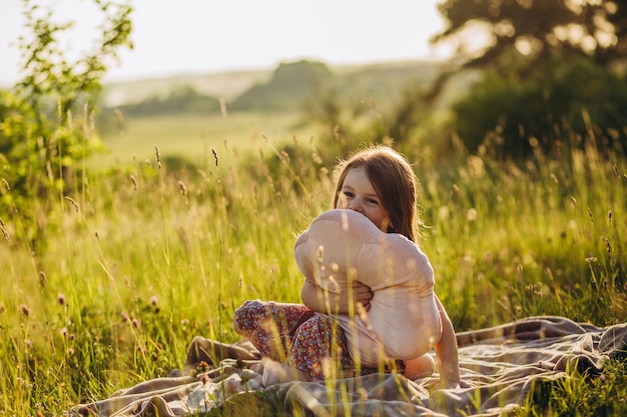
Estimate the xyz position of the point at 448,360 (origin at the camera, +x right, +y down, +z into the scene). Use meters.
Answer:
(0.62, 0.70, 3.03)

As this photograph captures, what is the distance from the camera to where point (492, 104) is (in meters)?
12.9

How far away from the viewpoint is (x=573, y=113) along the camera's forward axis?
37.3 feet

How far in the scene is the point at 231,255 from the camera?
461cm

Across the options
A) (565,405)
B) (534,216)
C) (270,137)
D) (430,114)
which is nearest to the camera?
(565,405)

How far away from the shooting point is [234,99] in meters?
58.1

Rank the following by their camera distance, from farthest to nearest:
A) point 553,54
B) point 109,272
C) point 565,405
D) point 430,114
point 430,114, point 553,54, point 109,272, point 565,405

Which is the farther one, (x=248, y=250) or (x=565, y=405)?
(x=248, y=250)

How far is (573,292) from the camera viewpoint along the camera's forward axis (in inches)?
173

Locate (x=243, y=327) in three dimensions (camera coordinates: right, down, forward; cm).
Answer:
(-33, 56, 312)

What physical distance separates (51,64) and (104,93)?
0.43 meters

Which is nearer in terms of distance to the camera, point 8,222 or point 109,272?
point 109,272

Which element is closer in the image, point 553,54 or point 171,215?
point 171,215

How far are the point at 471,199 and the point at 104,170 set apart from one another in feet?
16.5

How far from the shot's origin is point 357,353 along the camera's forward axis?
280 cm

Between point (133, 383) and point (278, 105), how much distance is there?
5350 cm

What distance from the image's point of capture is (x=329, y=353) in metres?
2.88

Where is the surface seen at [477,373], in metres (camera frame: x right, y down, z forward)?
(0.83, 0.83, 3.34)

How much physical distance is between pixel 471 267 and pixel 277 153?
175cm

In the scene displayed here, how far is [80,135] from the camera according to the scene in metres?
5.23

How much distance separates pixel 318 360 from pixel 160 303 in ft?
4.71

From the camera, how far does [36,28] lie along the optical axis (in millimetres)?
4805

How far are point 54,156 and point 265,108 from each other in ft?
168
